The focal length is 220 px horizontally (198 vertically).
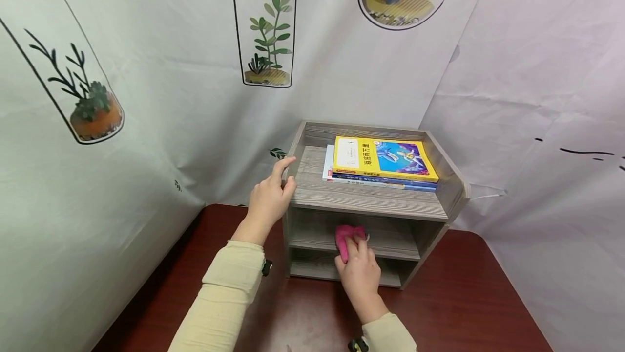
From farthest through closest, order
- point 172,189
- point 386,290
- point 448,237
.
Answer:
point 448,237 → point 386,290 → point 172,189

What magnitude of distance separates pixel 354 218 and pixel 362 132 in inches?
9.86

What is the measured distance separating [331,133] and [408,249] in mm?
369

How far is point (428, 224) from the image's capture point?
1.591 feet

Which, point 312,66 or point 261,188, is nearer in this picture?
point 261,188

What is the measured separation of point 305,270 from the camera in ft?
2.072

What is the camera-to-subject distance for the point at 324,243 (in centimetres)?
52.9

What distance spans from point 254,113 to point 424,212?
0.458m

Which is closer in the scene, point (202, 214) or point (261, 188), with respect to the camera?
point (261, 188)

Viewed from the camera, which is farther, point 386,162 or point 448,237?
point 448,237

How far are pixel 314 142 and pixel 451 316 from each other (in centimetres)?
58.6

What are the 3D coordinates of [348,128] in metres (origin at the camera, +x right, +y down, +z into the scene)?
(0.080, -0.137, 0.585)

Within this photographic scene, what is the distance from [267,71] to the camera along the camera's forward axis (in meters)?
0.496

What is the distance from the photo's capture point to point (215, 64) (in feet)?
1.532

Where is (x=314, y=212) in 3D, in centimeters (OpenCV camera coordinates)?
(-0.8, 10.9, 61.6)

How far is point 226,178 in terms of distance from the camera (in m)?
0.729

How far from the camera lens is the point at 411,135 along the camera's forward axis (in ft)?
1.876

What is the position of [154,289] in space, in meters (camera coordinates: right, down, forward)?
(-0.407, 0.312, 0.561)

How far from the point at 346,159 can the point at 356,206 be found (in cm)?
12.9

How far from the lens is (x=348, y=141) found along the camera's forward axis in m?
0.570

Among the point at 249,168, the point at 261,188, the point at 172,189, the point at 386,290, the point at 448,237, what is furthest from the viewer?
the point at 448,237

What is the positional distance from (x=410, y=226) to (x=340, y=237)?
200 mm

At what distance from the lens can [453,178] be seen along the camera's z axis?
0.413m
